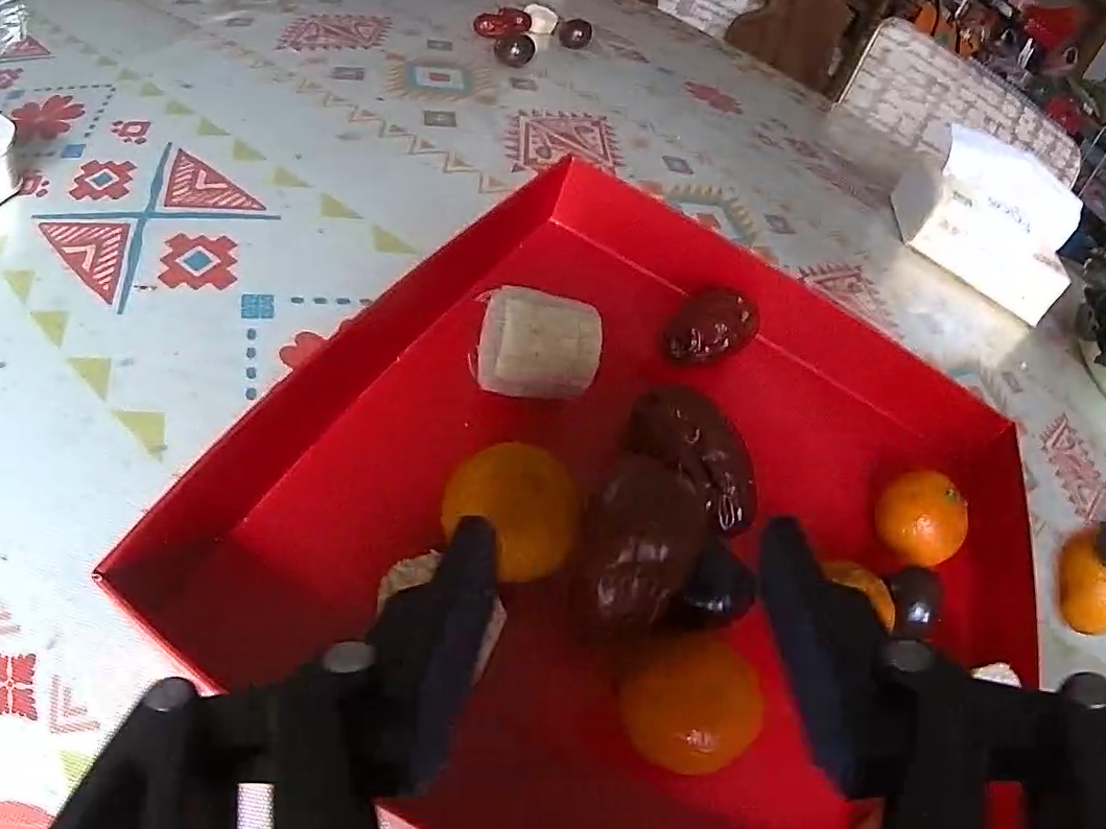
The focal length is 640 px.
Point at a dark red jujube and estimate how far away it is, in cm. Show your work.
Location: (638, 559)
Opposite edges: (587, 618), (684, 472)
Size in pixels = sqrt((684 - 587)^2 + (618 - 472)^2) = 175 px
True size ≈ 4.3 cm
Distance from the camera = focal length * true size / size in pixels = 640 * 4.3 / 175 = 15.7 cm
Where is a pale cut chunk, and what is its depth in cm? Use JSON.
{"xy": [539, 345], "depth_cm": 18.3}
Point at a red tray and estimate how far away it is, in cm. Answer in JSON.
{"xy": [299, 486], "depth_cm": 15.3}
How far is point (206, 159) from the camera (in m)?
0.228
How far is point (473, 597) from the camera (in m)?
0.095
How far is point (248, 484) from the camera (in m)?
0.137
